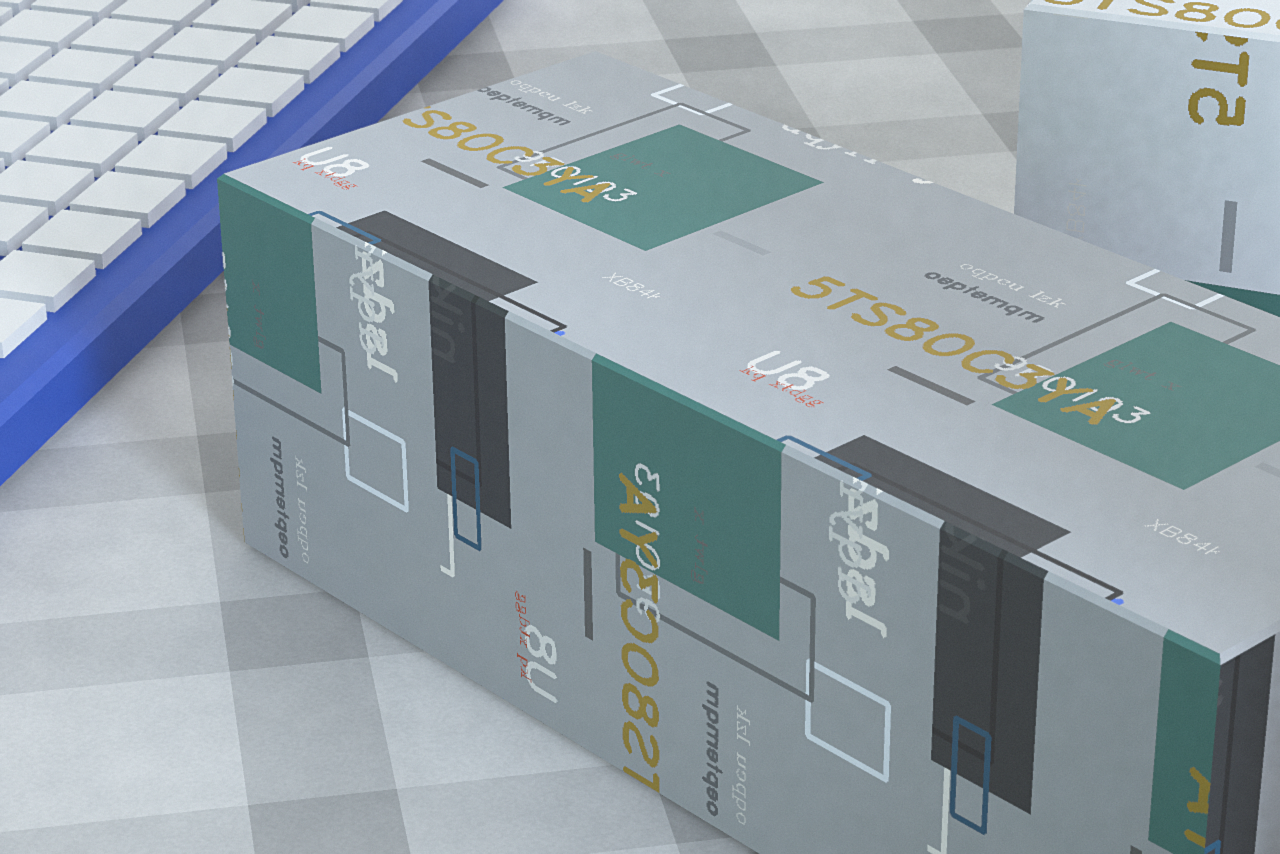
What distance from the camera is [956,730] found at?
0.402 metres

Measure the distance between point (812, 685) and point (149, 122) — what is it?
0.865 feet

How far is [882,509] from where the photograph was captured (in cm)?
39.9

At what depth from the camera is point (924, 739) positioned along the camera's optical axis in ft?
1.337

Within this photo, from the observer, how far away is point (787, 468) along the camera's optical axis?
41.1 centimetres

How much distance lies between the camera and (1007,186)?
64.8cm

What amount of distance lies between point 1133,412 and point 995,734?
0.049 meters

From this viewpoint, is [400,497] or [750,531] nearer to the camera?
[750,531]

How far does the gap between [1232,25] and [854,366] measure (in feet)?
0.319

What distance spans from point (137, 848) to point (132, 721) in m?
0.033

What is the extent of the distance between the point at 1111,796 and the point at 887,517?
0.044m

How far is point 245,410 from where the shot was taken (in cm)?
50.7

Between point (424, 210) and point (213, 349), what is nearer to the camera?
point (424, 210)

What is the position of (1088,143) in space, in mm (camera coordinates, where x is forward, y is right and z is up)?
(500, 69, 44)

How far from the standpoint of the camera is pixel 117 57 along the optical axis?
66.9 cm

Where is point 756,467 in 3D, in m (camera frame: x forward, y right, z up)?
(0.415, 0.015, -0.005)

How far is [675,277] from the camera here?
1.496ft

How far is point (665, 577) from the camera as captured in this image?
0.438 meters

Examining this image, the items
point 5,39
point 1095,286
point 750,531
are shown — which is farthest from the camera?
point 5,39

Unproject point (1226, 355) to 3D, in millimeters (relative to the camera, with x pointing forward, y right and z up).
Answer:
(432, 78, 10)

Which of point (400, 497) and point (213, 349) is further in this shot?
point (213, 349)

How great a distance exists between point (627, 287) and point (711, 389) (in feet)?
0.111

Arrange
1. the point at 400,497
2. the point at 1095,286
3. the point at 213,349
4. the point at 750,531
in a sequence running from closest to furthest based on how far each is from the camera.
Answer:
the point at 750,531 → the point at 1095,286 → the point at 400,497 → the point at 213,349
